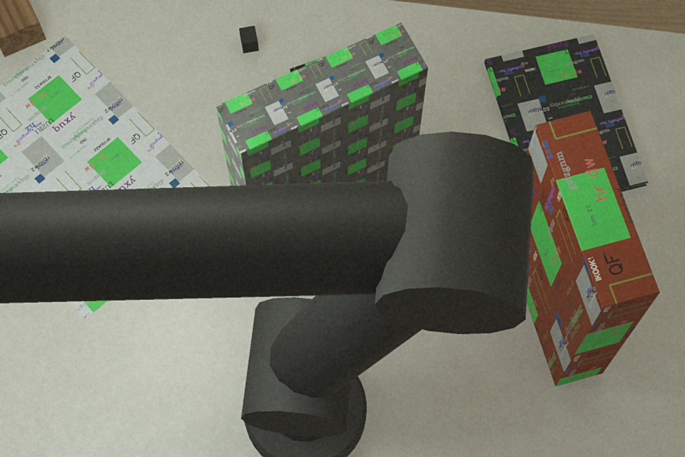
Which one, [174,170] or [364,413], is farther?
[174,170]

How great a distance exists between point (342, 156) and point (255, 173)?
11.2 cm

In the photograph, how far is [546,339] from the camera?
1.494 metres

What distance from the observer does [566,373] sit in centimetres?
146.2

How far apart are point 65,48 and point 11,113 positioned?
0.104 metres

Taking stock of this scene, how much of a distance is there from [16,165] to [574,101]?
0.664m

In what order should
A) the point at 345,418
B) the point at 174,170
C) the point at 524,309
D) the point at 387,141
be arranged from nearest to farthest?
the point at 524,309, the point at 345,418, the point at 387,141, the point at 174,170

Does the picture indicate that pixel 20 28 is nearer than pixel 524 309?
No

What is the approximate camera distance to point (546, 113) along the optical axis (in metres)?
1.621

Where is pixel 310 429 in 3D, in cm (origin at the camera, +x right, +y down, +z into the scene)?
(-3.1, 19.3, 131.8)

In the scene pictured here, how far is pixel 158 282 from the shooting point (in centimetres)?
93.1

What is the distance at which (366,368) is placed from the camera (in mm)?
1162

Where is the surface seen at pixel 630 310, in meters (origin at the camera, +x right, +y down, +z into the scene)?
(0.270, 0.077, 1.281)

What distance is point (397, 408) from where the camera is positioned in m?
1.505

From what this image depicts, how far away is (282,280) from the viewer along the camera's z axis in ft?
3.035

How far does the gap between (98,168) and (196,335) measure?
238mm

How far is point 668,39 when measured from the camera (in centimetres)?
166.7
